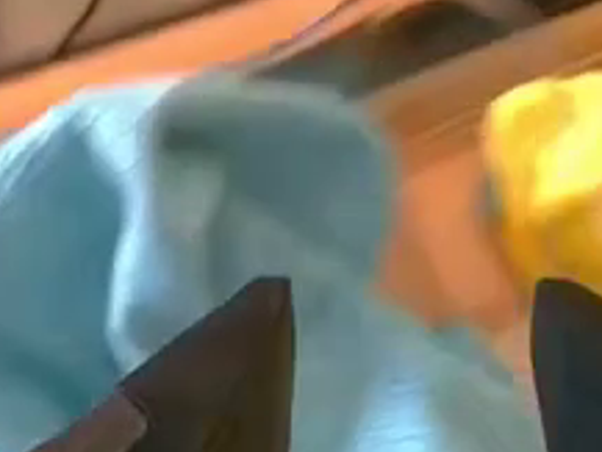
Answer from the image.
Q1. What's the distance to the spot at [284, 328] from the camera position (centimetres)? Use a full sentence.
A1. The spot at [284, 328] appears at a camera distance of 9.4 centimetres.

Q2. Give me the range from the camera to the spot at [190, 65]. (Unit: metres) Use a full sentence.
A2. The spot at [190, 65] sits 0.300 metres from the camera.

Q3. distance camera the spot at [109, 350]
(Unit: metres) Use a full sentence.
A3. Looking through the camera, the spot at [109, 350] is about 0.214 metres away.

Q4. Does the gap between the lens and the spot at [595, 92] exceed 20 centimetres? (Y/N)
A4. Y

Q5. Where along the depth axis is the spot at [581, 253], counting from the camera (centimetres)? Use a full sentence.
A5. Looking through the camera, the spot at [581, 253] is about 28.5 centimetres away.

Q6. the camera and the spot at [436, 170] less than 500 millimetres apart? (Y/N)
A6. Y

